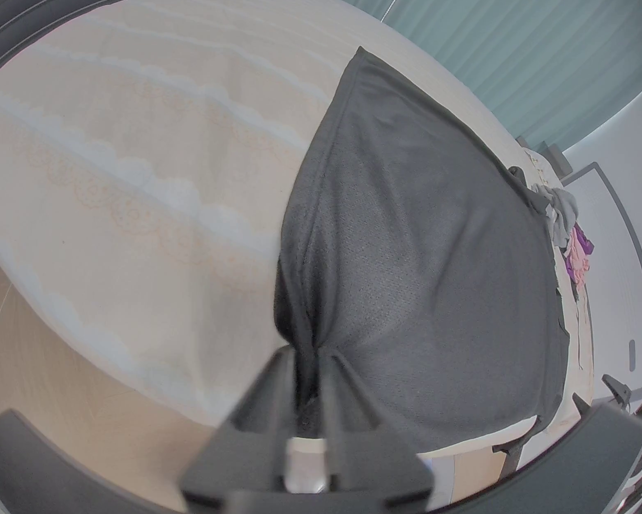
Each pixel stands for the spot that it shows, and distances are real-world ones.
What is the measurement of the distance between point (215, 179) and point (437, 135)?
0.316m

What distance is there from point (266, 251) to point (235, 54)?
0.192 meters

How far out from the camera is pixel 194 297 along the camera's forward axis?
0.081 metres

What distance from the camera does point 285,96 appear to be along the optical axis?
0.141 metres

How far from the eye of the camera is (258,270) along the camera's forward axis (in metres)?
0.096

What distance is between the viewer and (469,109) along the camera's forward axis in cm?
47.4

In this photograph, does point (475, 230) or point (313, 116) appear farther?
point (475, 230)

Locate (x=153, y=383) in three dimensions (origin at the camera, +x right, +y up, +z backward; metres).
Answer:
(-0.070, -0.055, -0.068)

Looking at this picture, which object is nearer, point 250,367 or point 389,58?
point 250,367

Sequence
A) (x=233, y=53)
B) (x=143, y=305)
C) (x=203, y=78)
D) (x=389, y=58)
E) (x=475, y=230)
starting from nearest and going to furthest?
(x=143, y=305) < (x=203, y=78) < (x=233, y=53) < (x=475, y=230) < (x=389, y=58)

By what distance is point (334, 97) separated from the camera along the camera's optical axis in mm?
166

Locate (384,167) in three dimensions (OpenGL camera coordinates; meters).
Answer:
(0.058, 0.080, -0.180)

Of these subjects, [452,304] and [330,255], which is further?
[452,304]

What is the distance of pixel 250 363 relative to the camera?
0.083 meters

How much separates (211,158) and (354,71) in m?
0.224

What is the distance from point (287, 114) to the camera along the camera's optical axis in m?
0.135

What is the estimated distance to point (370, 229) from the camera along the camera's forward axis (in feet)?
0.493

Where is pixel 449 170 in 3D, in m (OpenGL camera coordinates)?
(0.168, 0.109, -0.239)

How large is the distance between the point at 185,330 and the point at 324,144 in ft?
0.483

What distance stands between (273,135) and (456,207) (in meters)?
0.207

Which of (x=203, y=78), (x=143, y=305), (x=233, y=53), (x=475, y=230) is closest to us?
(x=143, y=305)

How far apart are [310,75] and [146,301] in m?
0.229

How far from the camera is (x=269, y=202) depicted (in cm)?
10.9
